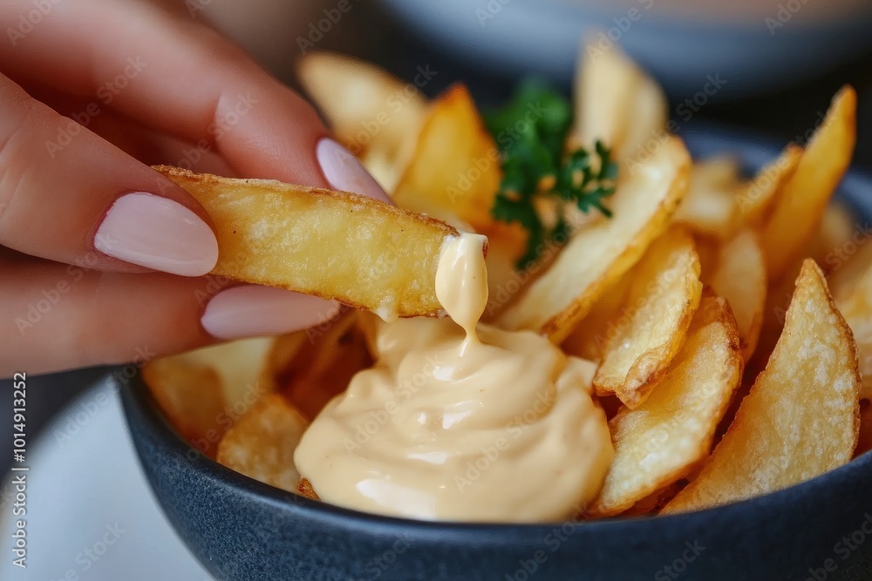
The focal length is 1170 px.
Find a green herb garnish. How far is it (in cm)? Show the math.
Pixel: (545, 165)
Endpoints: (527, 81), (554, 239)
Size in the image = √((554 − 527)² + (239 − 81)²) = 160 px
Real size ≈ 2.9 cm
Depth = focal length × real size ÷ size in the image = 1170 × 2.9 ÷ 160 = 21.2 cm
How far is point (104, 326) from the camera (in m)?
0.181
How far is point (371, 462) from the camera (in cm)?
15.4
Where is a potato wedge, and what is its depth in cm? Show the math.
Pixel: (323, 241)
Endpoints: (155, 168), (435, 275)
Size in the image = √((435 − 155)² + (275 − 168)²) = 300 px
Real size ≈ 3.9 cm
Depth = focal length × real size ÷ size in the image = 1170 × 3.9 ÷ 300 = 15.2 cm
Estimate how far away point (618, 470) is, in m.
0.154
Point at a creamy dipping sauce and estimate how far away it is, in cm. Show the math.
Pixel: (461, 419)
Endpoints: (307, 429), (600, 408)
Size in the image = √((600 − 307)² + (429 − 408)²) = 294 px
Real size ≈ 4.0 cm
Depth = focal length × real size ÷ size in the image = 1170 × 4.0 ÷ 294 = 15.9 cm
